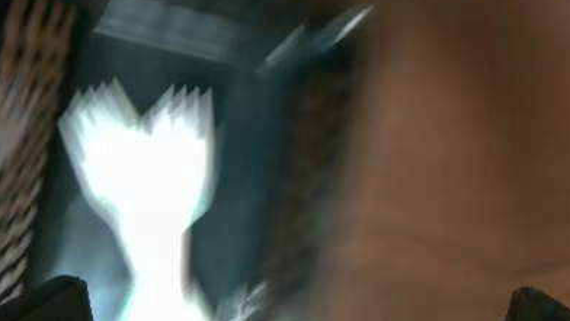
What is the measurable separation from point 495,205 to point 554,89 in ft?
0.260

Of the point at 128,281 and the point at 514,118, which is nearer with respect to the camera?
the point at 128,281

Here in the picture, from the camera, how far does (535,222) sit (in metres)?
0.291

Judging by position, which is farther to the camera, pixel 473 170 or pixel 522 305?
pixel 473 170

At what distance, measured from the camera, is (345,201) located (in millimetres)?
268

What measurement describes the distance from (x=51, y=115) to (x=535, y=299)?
20.4cm

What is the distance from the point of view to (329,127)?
25.9cm

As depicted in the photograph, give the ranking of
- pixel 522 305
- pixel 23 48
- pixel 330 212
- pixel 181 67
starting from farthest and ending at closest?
pixel 330 212
pixel 181 67
pixel 23 48
pixel 522 305

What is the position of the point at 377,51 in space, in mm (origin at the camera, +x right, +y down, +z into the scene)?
(51, -61, 259)

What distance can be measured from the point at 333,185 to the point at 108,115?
124mm

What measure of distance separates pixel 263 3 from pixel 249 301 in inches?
6.38

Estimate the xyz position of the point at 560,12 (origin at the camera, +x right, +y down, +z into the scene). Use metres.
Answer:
(0.165, -0.089, 0.274)

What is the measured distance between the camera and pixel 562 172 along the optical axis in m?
0.289

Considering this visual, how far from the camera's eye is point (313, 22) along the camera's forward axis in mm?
250

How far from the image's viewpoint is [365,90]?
0.856ft

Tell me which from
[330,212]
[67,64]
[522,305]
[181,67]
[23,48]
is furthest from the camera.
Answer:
[330,212]

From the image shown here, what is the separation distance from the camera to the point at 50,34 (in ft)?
0.624

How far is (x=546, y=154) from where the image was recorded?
28.6 centimetres

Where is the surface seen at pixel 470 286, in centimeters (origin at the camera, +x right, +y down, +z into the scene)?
(11.4, 7.8, 28.9)

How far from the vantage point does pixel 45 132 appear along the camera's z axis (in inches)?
8.37

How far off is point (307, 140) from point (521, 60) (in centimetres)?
13.8

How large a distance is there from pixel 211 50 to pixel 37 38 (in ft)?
0.276

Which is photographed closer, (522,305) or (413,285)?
(522,305)
